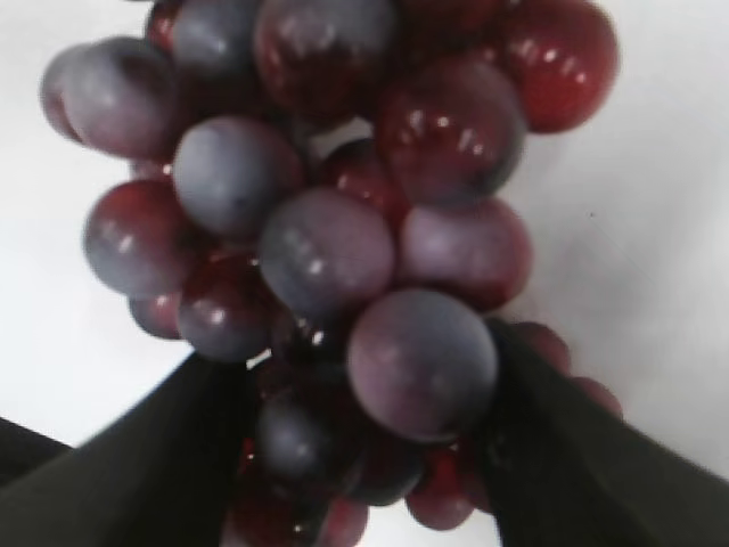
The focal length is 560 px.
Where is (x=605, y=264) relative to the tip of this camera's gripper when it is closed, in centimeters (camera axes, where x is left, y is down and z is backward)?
(-5.6, -2.3, -0.9)

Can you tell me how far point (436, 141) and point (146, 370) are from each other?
126mm

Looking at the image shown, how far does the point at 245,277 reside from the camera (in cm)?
8.7

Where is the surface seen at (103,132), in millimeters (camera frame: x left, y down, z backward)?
(38, -17, -80)

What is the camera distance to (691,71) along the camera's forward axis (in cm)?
11.2

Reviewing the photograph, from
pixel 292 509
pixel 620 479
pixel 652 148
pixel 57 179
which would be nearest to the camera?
pixel 620 479

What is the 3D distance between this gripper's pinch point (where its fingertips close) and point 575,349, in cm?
5.6

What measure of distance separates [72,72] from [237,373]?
0.185 feet

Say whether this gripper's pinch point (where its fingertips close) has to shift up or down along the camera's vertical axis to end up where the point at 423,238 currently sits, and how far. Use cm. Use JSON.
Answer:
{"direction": "up", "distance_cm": 2.7}

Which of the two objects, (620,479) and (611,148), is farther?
(611,148)

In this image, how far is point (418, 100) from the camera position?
0.068 m

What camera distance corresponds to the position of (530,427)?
0.082 m

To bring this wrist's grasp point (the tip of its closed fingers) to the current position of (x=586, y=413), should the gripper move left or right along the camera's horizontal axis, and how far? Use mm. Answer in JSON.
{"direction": "right", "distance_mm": 34}

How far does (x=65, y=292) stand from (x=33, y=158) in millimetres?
37

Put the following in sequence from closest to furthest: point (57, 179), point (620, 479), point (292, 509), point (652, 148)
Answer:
1. point (620, 479)
2. point (292, 509)
3. point (652, 148)
4. point (57, 179)

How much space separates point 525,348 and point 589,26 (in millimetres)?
56

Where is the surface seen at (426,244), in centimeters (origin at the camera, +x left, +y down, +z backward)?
(-0.8, -0.1, -7.4)

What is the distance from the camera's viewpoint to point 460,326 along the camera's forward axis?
2.53 inches

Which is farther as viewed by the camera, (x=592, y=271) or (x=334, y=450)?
(x=592, y=271)

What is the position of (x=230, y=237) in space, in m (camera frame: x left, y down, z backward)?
(0.019, -0.002, -0.080)

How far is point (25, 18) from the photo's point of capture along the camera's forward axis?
126mm

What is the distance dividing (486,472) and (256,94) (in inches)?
3.11

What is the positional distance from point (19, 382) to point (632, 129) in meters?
0.179

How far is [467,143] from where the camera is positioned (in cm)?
6.6

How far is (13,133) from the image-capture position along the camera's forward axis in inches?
5.39

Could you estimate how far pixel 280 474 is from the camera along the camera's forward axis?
0.083 meters
